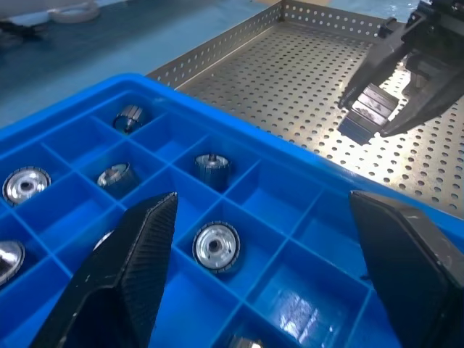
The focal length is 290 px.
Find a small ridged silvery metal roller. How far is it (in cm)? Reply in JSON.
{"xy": [212, 167], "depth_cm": 24.6}
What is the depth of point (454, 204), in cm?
26.0
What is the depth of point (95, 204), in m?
0.241
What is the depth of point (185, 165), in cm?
25.4
